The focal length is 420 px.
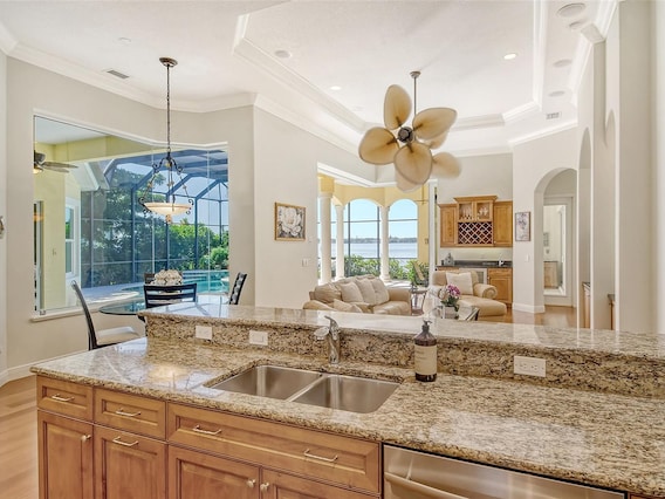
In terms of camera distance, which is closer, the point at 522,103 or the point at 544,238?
the point at 522,103

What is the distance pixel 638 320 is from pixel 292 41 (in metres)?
4.08

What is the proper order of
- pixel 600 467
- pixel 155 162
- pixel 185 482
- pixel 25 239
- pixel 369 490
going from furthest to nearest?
pixel 155 162 → pixel 25 239 → pixel 185 482 → pixel 369 490 → pixel 600 467

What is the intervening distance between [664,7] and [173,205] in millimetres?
4625

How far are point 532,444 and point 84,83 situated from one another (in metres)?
5.61

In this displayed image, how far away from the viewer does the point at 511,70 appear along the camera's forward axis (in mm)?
5168

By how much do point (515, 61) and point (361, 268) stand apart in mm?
9166

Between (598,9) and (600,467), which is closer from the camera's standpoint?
(600,467)

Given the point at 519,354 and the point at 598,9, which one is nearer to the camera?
the point at 519,354

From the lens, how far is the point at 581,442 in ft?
3.72

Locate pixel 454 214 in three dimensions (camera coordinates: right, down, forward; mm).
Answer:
(2717, -765, 9201)

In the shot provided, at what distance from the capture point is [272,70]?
16.3 feet

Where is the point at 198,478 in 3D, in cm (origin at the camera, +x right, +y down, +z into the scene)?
(-48, 83, 154)

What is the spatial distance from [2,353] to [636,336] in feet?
17.0

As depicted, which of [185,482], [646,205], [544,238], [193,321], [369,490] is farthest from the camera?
[544,238]

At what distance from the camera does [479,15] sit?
12.7 ft

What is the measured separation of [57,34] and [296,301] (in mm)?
4226

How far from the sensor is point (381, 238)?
13.2m

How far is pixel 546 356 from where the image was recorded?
1.58 metres

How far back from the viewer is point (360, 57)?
4.78 meters

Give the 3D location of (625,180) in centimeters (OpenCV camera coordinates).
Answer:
(226, -53, 316)

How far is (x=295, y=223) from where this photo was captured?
6402mm

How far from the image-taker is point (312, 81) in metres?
5.52
